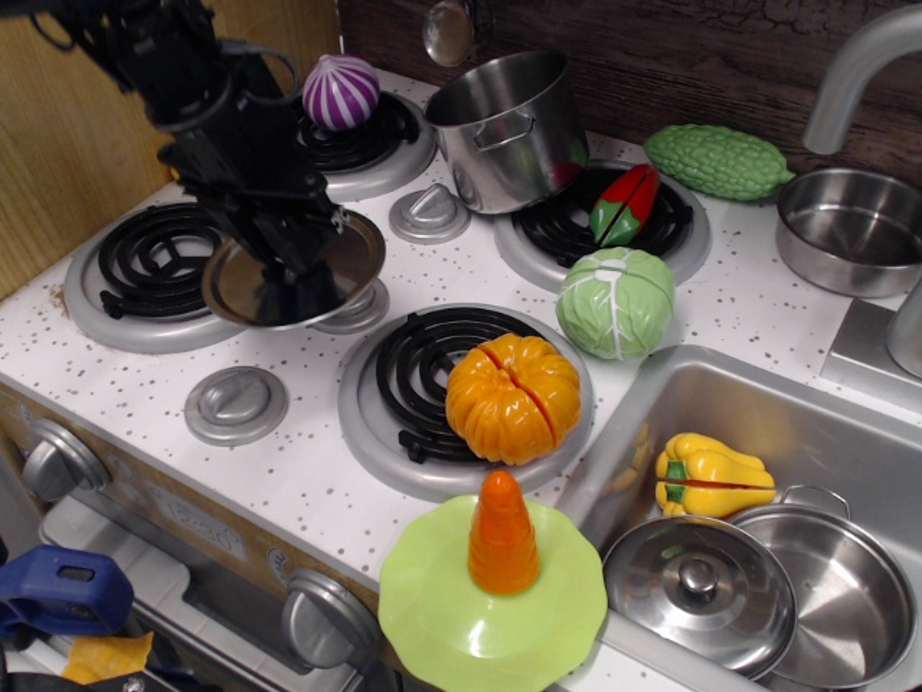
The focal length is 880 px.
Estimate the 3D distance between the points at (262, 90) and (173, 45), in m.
0.053
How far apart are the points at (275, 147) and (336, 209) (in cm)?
4.2
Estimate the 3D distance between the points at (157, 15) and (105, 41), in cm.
3.1
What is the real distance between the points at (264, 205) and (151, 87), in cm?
8.0
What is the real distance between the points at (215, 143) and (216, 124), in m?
0.008
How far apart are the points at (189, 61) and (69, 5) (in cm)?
4.9
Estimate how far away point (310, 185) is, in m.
0.385
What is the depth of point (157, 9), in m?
0.347
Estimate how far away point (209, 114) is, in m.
0.362
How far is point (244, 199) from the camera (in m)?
0.423
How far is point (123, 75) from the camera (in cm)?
35.8
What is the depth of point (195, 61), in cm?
35.1
